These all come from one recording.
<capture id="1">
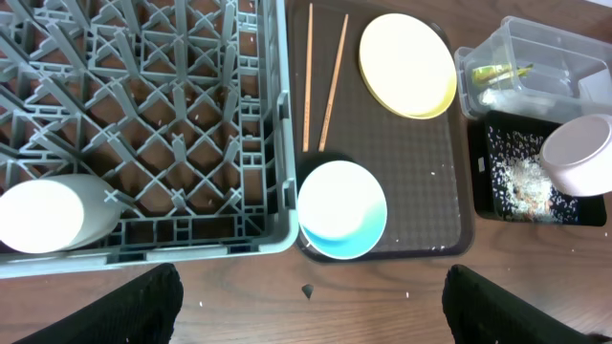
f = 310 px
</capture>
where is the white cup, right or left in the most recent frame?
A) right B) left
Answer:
B
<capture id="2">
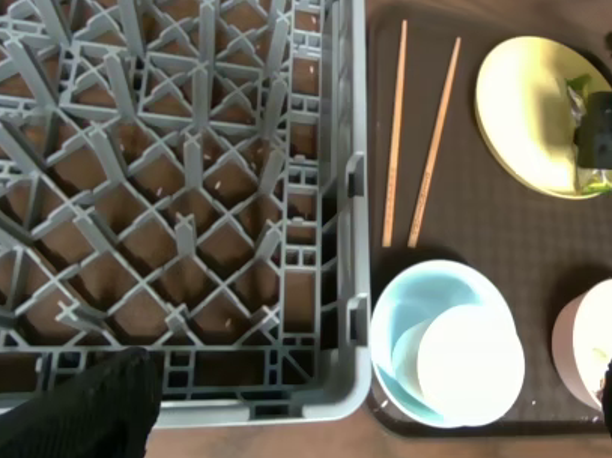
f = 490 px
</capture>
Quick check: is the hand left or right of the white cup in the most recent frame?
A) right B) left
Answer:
B
